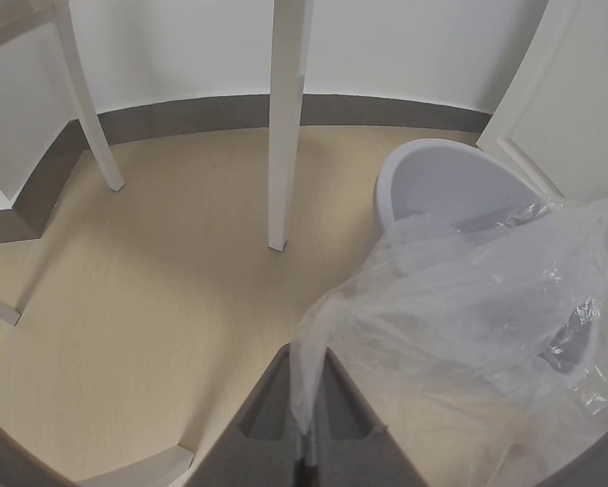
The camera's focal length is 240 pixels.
**Question:** Depth ordering question: the spot at pixel (224, 276) in front of the spot at pixel (388, 183) relative to the camera?
**Answer:** No.

**Question:** is the camera less than 480 mm away from the spot at pixel (93, 301)
**Answer:** Yes.

**Question:** Please report the distance between the lens and the spot at pixel (234, 348). Tell me briefly.
**Answer:** 305 mm.

